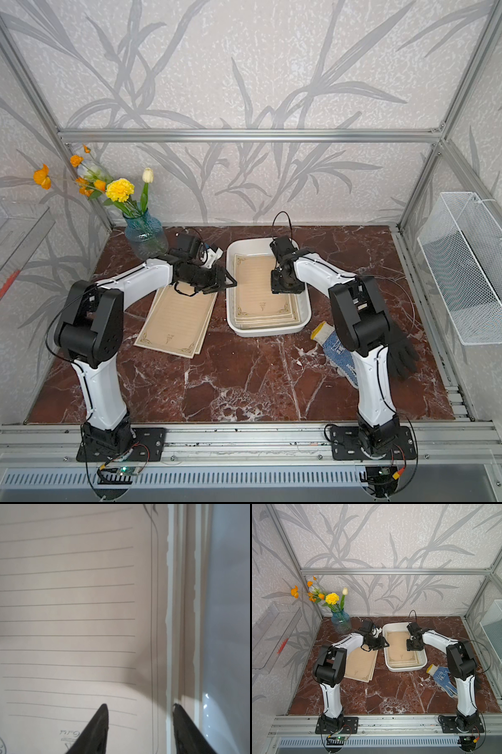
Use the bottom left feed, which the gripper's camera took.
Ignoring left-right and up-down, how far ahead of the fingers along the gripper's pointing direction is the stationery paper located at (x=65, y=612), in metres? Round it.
0.04 metres

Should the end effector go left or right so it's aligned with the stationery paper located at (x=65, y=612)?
left

